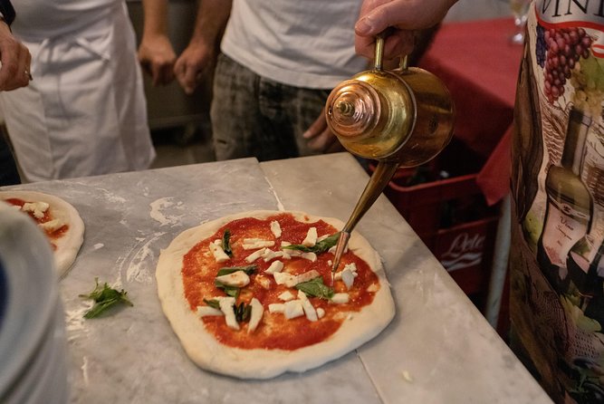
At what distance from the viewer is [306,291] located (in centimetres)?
94

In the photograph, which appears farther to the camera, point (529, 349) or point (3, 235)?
point (529, 349)

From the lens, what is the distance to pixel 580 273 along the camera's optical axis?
829 mm

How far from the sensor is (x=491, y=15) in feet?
8.92

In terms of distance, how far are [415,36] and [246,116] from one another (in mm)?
690

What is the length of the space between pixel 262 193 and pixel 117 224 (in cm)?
31

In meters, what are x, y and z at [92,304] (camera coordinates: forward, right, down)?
(0.93, -0.34, 0.17)

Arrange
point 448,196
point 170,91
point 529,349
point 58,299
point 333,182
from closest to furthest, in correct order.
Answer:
point 58,299
point 529,349
point 333,182
point 448,196
point 170,91

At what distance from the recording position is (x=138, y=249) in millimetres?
1072

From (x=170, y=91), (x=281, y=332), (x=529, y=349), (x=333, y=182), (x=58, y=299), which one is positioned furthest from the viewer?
(x=170, y=91)

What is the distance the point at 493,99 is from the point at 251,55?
2.38 feet

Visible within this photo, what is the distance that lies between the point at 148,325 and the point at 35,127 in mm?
1023

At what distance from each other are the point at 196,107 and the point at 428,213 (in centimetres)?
195

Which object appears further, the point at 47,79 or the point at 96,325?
the point at 47,79

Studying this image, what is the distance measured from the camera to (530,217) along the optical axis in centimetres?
94

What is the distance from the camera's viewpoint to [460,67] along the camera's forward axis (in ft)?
6.30

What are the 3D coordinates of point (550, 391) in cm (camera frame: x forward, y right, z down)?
(97, 42, 32)

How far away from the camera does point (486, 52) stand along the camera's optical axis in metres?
2.06

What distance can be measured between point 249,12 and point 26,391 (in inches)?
55.0

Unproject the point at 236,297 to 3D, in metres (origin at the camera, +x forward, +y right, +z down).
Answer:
(0.93, -0.11, 0.16)

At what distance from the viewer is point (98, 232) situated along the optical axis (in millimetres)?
1112

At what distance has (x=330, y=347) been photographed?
0.84m

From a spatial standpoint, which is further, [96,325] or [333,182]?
[333,182]
